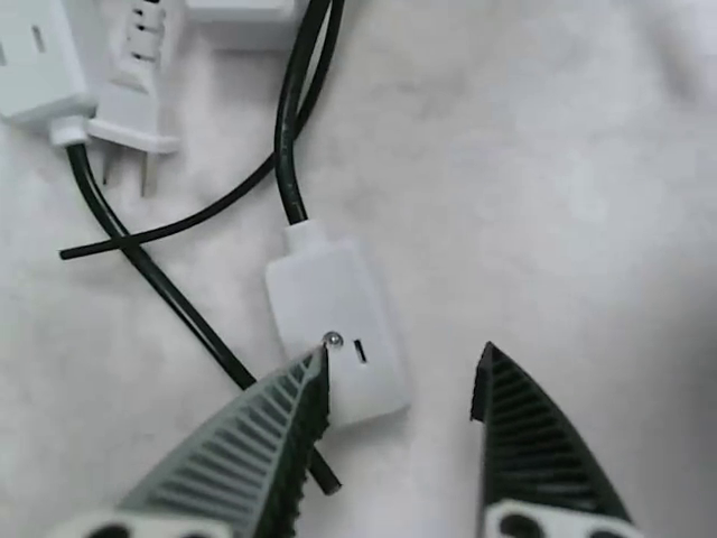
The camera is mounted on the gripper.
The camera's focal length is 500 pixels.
### Tell me the distance from the viewpoint to the white socket block seen at (x=337, y=319). Tell me briefly.
14.6 centimeters, roughly.

### Tell me the distance from the viewpoint to the point at (x=625, y=492). Tell me briefly.
15.0 centimeters, roughly.

### Tell me the distance from the viewpoint to the corner socket seen at (x=34, y=57). Tell me briefly.
13.6 centimeters, roughly.

### Tell me the distance from the viewpoint to the point at (x=545, y=474). Tell me briefly.
8.5 centimeters, roughly.

### Tell me the distance from the viewpoint to the table seen at (x=583, y=168). Tell me briefly.
14.4 centimeters, roughly.

### Tell me the distance from the viewpoint to the point at (x=669, y=108). Tell me briefly.
14.0 centimeters, roughly.

### So how far away from us is the point at (x=678, y=233) in this picture? Tell me briefly.
About 14.2 centimeters from the camera.

### Q: distance between the white socket block seen at (x=337, y=319) and the corner socket seen at (x=34, y=57)? Tell me briefly.
~10.9 centimeters

